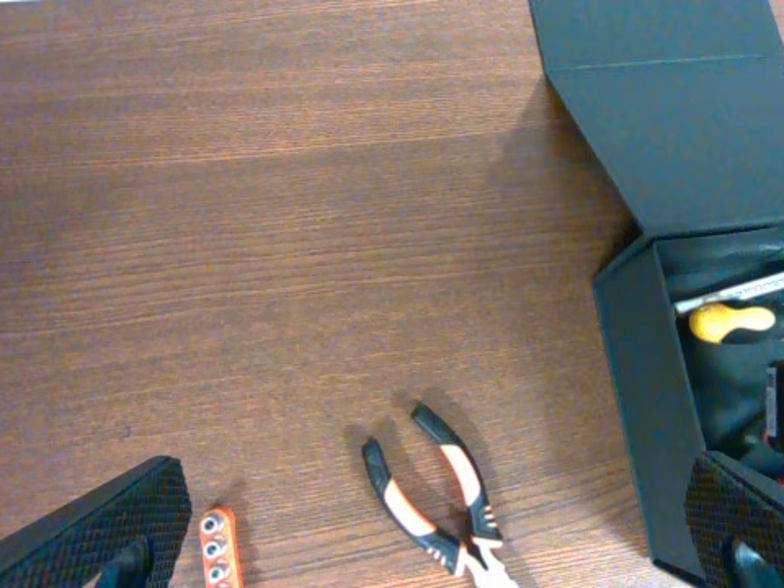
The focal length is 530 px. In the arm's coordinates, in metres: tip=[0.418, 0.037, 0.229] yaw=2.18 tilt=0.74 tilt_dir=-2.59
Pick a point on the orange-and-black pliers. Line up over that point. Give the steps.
Orange-and-black pliers: pixel (463, 556)
Where the gripper would land: (415, 456)
Offset right in the picture ~ 0.027 m
Offset up in the picture ~ -0.053 m
Picture right, in the arm's axes = (cos(yaw), sin(yaw)) = (cos(2.18), sin(2.18)) = (-0.572, 0.820)
Picture up, in the arm's axes = (-sin(yaw), cos(yaw)) = (-0.820, -0.572)
Move = offset right * picture right + offset up * picture up = 0.027 * (-0.572, 0.820) + (-0.053) * (-0.820, -0.572) = (0.028, 0.052) m
Goal = tip + move = (0.418, 0.037) + (0.028, 0.052) = (0.446, 0.089) m
Distance to move = sqrt(0.028**2 + 0.052**2) = 0.059 m
Lined up before the move (within 0.02 m)? 0.059 >= 0.02, so no
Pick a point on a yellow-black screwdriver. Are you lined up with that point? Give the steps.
Yellow-black screwdriver: pixel (730, 324)
Where the gripper would land: (415, 456)
Offset right in the picture ~ 0.195 m
Offset up in the picture ~ 0.081 m
Picture right, in the arm's axes = (cos(yaw), sin(yaw)) = (cos(2.18), sin(2.18)) = (-0.572, 0.820)
Picture up, in the arm's axes = (-sin(yaw), cos(yaw)) = (-0.820, -0.572)
Move = offset right * picture right + offset up * picture up = 0.195 * (-0.572, 0.820) + 0.081 * (-0.820, -0.572) = (-0.178, 0.114) m
Goal = tip + move = (0.418, 0.037) + (-0.178, 0.114) = (0.240, 0.151) m
Distance to move = sqrt((-0.178)**2 + 0.114**2) = 0.211 m
Lined up (within 0.02 m)? 0.211 >= 0.02, so no
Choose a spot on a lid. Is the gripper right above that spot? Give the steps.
Lid: pixel (735, 147)
Where the gripper would land: (415, 456)
Offset right in the picture ~ 0.202 m
Offset up in the picture ~ 0.193 m
Picture right, in the arm's axes = (cos(yaw), sin(yaw)) = (cos(2.18), sin(2.18)) = (-0.572, 0.820)
Picture up, in the arm's axes = (-sin(yaw), cos(yaw)) = (-0.820, -0.572)
Move = offset right * picture right + offset up * picture up = 0.202 * (-0.572, 0.820) + 0.193 * (-0.820, -0.572) = (-0.274, 0.055) m
Goal = tip + move = (0.418, 0.037) + (-0.274, 0.055) = (0.144, 0.092) m
Distance to move = sqrt((-0.274)**2 + 0.055**2) = 0.279 m
Lined up (within 0.02 m)? 0.279 >= 0.02, so no
